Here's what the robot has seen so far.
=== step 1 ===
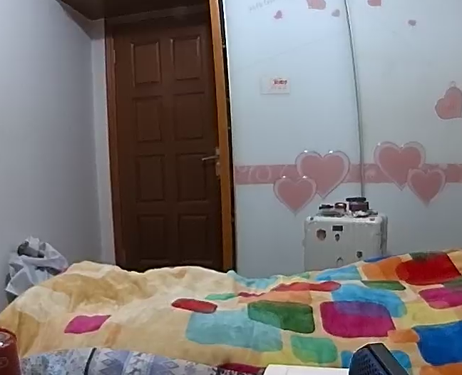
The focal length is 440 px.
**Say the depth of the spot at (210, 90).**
293 centimeters

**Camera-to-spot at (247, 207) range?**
234 centimeters

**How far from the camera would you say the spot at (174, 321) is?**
80 centimeters

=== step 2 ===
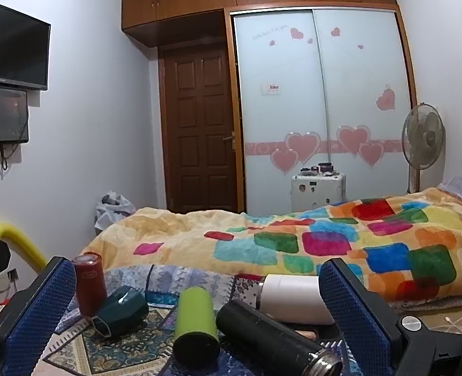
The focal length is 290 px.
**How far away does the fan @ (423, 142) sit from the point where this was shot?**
155 centimeters

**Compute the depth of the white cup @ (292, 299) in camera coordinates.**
43 centimeters

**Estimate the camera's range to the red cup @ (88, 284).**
44 centimeters

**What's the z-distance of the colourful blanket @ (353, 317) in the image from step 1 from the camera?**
89 centimeters

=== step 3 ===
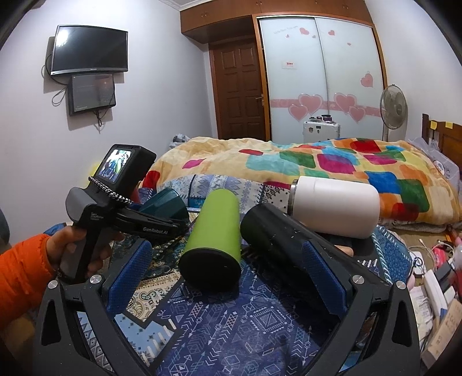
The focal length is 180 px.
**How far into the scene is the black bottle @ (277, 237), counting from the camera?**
17 centimeters

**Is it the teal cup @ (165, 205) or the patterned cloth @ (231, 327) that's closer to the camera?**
the patterned cloth

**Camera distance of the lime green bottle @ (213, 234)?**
18 centimeters

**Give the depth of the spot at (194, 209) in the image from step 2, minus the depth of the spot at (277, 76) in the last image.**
145 centimeters

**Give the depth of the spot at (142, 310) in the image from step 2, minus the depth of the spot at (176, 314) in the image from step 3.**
30 centimeters

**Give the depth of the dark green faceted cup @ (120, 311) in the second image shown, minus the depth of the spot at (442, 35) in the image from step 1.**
-171 centimeters

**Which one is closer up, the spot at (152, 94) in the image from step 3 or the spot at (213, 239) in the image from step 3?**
the spot at (213, 239) in the image from step 3

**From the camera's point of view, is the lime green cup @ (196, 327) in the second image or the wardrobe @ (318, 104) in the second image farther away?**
the wardrobe

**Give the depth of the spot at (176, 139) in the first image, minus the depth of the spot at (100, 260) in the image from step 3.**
281 centimeters

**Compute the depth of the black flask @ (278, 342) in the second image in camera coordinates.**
33 centimeters

